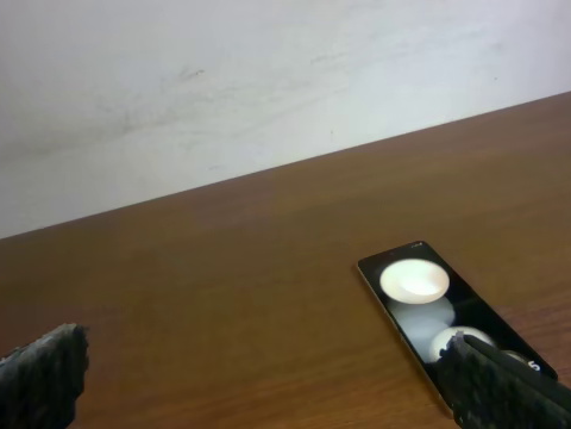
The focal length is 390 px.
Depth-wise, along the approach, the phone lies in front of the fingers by 6.7 inches.
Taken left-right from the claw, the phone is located 5.0 inches to the right.
